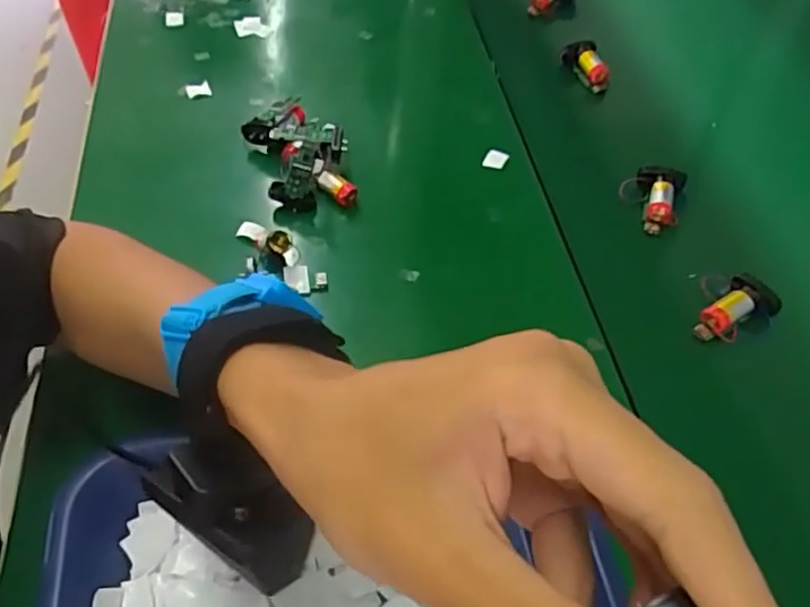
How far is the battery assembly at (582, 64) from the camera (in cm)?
55.9
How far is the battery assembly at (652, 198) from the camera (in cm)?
46.9
